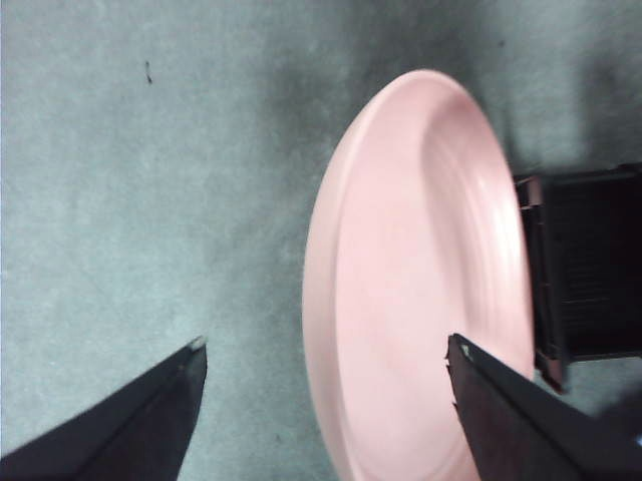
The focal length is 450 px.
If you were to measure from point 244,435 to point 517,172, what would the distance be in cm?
24.9

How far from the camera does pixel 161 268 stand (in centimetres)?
31.2

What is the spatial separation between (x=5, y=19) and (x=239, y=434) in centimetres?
33.4

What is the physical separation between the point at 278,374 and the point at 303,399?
0.077 ft

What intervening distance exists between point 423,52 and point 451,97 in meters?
0.084

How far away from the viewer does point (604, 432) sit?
3.04 inches

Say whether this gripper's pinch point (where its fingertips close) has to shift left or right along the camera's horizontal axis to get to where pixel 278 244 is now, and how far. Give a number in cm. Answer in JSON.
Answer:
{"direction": "left", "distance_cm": 3.5}

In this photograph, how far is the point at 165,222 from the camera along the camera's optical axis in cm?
31.1

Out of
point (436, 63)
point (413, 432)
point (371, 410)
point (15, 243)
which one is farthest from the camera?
point (15, 243)

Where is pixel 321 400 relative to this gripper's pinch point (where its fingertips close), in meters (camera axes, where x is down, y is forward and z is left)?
(0.021, 0.023, 0.003)

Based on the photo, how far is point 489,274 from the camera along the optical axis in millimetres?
267

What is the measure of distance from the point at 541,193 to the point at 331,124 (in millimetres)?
137

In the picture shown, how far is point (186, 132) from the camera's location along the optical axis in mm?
309

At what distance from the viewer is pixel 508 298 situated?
0.871 ft

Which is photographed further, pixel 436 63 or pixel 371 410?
pixel 436 63

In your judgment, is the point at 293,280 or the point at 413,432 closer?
the point at 413,432

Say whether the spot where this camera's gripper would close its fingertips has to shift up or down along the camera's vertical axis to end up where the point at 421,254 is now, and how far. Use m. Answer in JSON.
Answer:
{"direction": "up", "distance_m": 0.023}

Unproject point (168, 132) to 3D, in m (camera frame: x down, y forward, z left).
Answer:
(-0.074, 0.310, 0.109)

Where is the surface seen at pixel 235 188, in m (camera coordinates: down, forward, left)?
(-0.035, 0.306, 0.063)

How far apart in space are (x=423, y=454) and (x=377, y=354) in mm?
56

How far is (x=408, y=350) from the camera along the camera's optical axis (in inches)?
9.01

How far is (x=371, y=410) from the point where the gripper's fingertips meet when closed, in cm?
8.7

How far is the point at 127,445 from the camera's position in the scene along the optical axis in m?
0.085

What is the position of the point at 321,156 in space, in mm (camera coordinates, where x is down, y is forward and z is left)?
(-56, 301, 5)

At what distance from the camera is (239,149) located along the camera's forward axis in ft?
1.003

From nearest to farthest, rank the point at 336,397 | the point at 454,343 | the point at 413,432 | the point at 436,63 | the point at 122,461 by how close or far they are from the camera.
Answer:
the point at 122,461
the point at 454,343
the point at 336,397
the point at 413,432
the point at 436,63
